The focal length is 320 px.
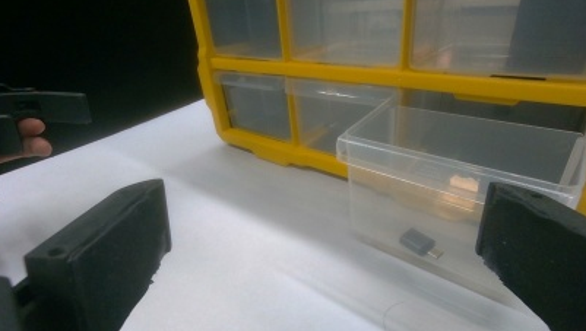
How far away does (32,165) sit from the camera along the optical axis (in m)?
0.451

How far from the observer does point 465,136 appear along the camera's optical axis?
8.46 inches

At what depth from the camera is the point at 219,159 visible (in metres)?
0.413

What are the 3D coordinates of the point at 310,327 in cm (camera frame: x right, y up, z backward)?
(1.1, -10.3, -20.0)

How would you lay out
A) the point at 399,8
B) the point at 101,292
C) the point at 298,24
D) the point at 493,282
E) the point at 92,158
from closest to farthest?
the point at 101,292 → the point at 493,282 → the point at 399,8 → the point at 298,24 → the point at 92,158

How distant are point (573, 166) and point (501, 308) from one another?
9.5 centimetres

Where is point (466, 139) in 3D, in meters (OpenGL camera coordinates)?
(0.118, 0.018, -0.215)

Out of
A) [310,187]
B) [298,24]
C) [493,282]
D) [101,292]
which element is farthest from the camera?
[310,187]

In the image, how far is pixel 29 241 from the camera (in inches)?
11.99

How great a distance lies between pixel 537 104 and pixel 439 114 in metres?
0.057

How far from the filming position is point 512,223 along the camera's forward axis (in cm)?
7.6

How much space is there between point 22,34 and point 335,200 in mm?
477

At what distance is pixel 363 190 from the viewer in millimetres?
209

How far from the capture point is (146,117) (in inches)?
22.81

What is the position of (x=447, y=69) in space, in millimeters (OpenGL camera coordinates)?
(112, 70, -230)

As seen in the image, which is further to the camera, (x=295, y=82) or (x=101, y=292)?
(x=295, y=82)

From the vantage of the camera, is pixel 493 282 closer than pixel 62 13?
Yes

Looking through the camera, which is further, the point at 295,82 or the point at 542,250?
the point at 295,82

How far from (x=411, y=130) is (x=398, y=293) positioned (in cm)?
11.7

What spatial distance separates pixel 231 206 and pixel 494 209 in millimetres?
269

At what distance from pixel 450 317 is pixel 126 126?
557 millimetres

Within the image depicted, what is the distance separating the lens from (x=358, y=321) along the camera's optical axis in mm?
200

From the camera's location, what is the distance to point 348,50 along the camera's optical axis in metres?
0.278
